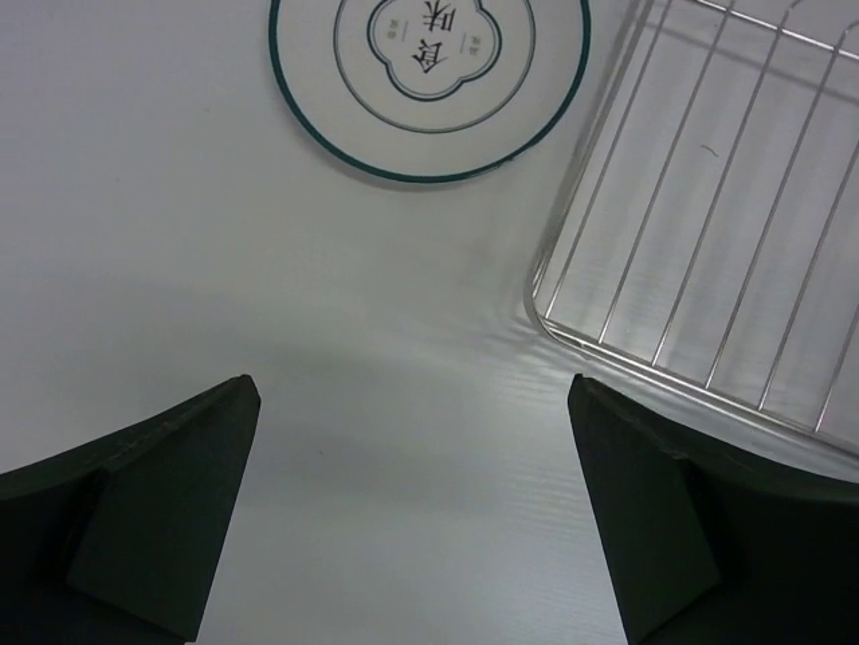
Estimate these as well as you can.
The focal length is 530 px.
In the approach direction, what's the distance between the fingertips and the thin-rimmed plate at column 430, row 69?

About 0.227 m, forward only.

how much left or right till im lined up with the thin-rimmed plate at column 430, row 69

Approximately 0.006 m right.

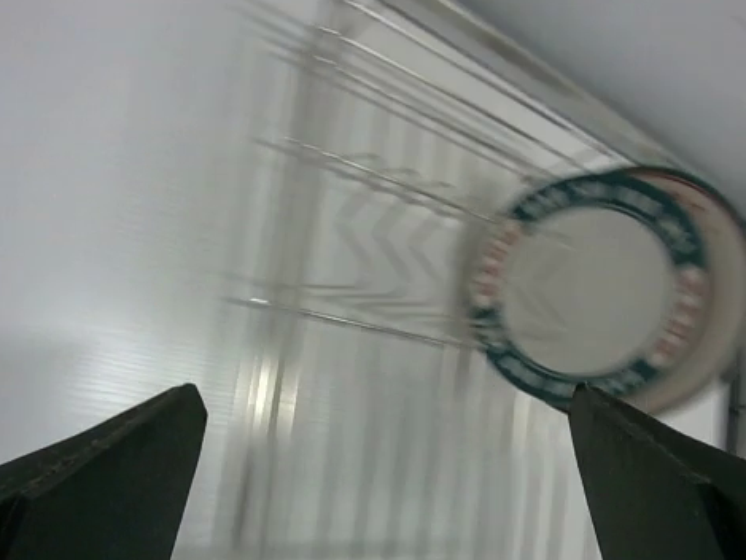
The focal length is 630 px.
In the approach direction, what's the distance between the fingertips and the teal-rimmed plate at column 598, row 298?

About 0.232 m, forward only.

how much left or right till im lined up with the teal-rimmed plate at column 598, row 298

Approximately 0.150 m right.

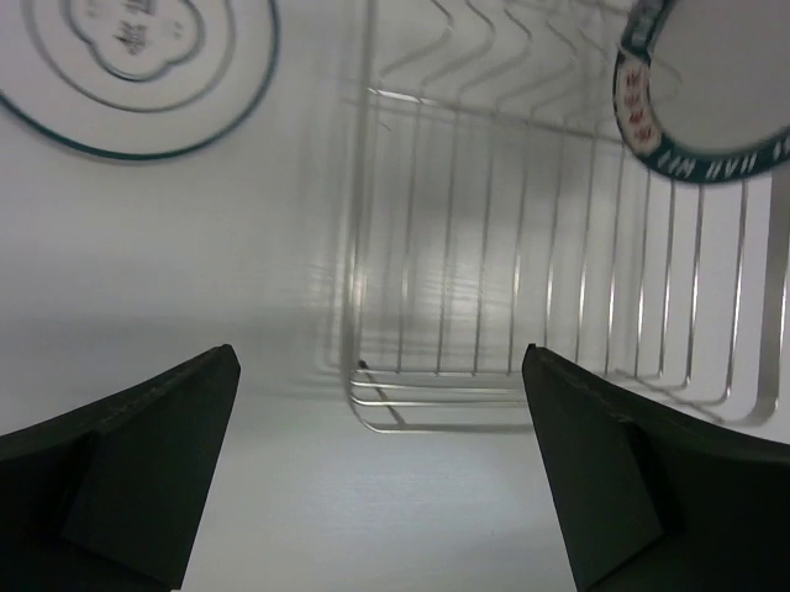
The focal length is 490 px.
In the approach direction, what's the distance between the fingertips and the thin-rimmed plate at column 137, row 74?

About 0.225 m, forward only.

how much left or right till im lined up with the teal plate at column 710, row 86

Approximately 0.225 m right.

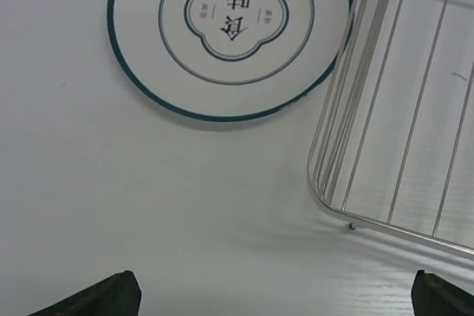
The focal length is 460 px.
In the approach direction, what's the distance between the fingertips and the white plate at column 229, row 27?

About 0.256 m, forward only.

how much left or right till im lined up with the white plate at column 229, row 27

Approximately 0.039 m left.

